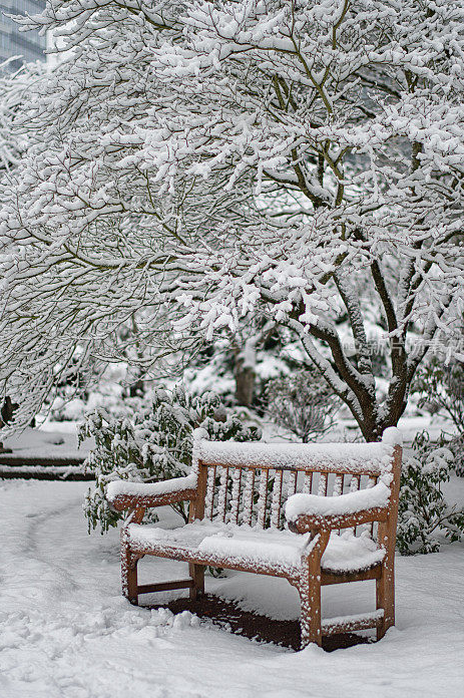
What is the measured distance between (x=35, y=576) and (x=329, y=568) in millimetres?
2340

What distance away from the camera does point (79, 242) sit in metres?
5.50

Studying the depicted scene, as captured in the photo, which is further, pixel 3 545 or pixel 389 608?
pixel 3 545

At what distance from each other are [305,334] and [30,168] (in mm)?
2917

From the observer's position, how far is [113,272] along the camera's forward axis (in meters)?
5.72

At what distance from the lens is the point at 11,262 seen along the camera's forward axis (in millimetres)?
5117

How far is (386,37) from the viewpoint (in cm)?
654

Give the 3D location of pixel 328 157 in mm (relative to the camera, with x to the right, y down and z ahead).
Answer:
(678, -1346, 5185)

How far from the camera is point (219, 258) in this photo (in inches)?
199

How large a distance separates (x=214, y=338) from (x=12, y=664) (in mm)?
4828

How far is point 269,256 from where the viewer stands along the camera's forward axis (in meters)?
5.09

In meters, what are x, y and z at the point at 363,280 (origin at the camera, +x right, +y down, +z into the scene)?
(2.20, -1.15, 12.34)

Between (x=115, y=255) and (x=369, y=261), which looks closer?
(x=369, y=261)

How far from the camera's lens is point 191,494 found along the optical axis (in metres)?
4.73

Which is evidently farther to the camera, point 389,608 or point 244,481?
point 244,481

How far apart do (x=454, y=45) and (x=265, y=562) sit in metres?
3.72

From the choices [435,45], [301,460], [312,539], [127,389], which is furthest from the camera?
[127,389]

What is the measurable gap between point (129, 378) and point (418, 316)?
276 cm

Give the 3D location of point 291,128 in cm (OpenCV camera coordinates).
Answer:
(39, -146, 488)

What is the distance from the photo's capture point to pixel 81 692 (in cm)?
286

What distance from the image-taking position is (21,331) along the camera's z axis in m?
5.80

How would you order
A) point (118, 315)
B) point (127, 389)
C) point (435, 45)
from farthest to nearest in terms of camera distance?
point (127, 389) → point (118, 315) → point (435, 45)

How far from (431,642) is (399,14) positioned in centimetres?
441
